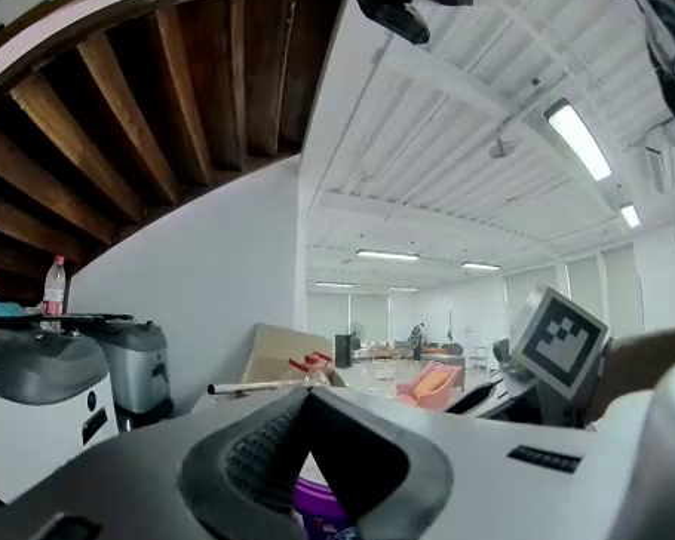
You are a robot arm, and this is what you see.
[request] What's the z-distance of the spot at (x=500, y=272) from the camera?
[reply] 5.12 m
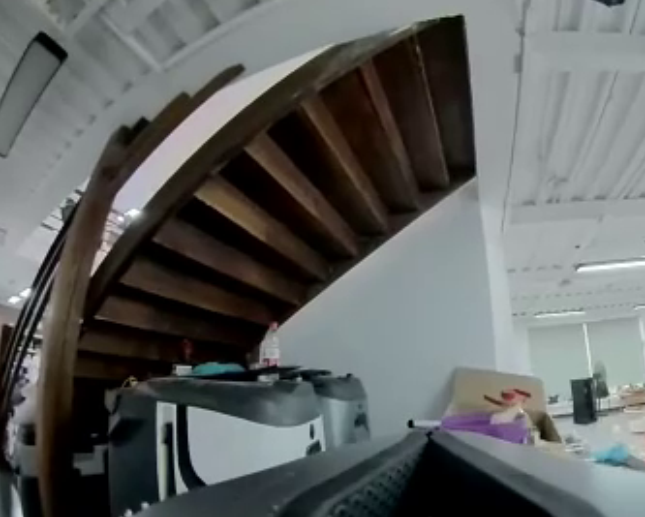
[request] What's the z-distance of the spot at (x=613, y=399) from the camera?
[reply] 3.30 m
